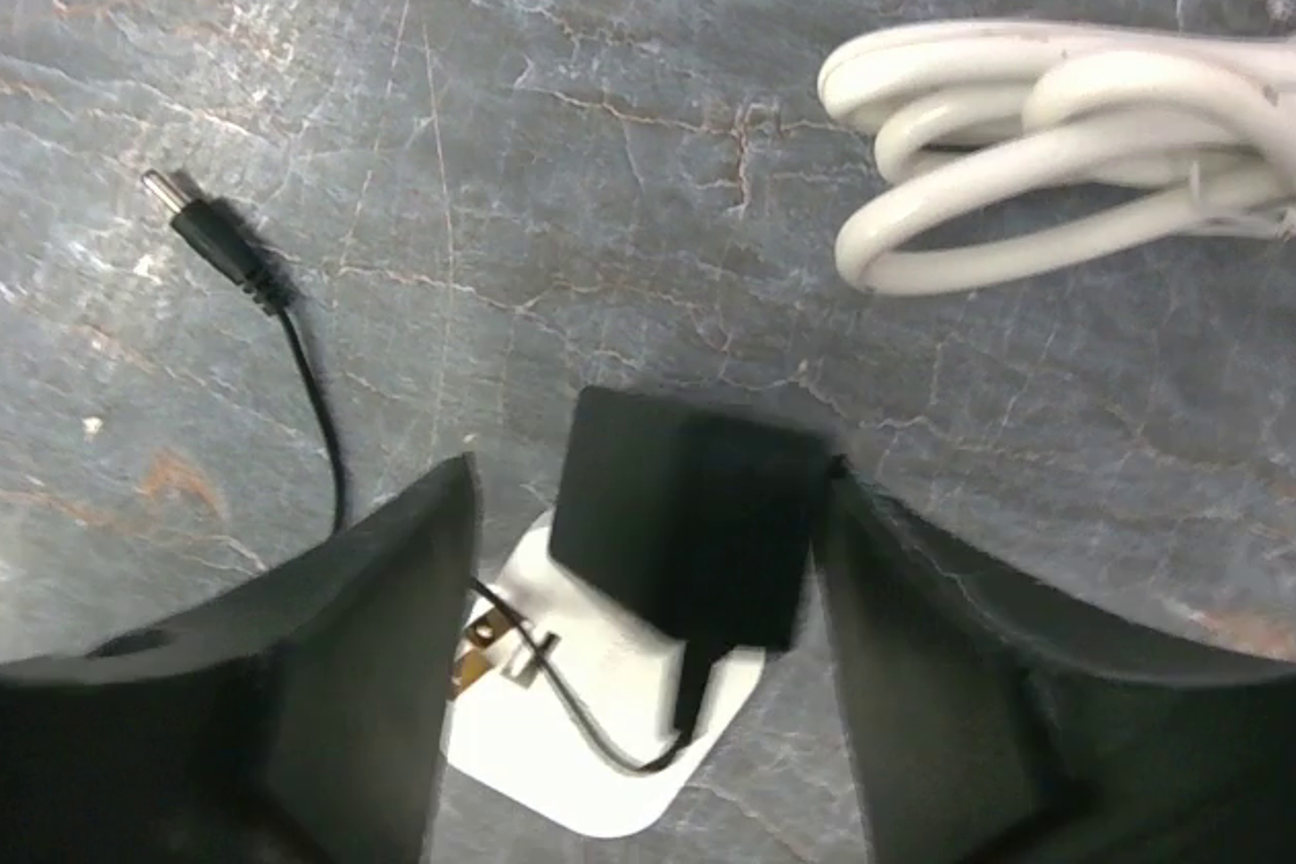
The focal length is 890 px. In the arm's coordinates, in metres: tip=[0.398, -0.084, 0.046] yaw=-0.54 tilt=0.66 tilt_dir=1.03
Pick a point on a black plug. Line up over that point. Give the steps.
Black plug: at (208, 226)
Spot straight below the gripper: (645, 470)
Offset right in the image ≈ -0.088 m
Offset up in the image ≈ 0.040 m
Image right, in the arm's axes = (cos(yaw), sin(yaw)) = (cos(-0.54), sin(-0.54)) = (0.858, -0.514)
Image up, in the arm's axes = (-sin(yaw), cos(yaw)) = (0.514, 0.858)
Move = offset right × image right + offset up × image up = -0.088 × (0.858, -0.514) + 0.040 × (0.514, 0.858) = (-0.055, 0.080) m
Goal = tip + move = (0.398, -0.084) + (-0.055, 0.080) = (0.343, -0.004) m
Length of the move = √((-0.055)² + 0.080²) = 0.097 m
Lined up before the move (within 0.02 m)? 0.097 ≥ 0.02, so no
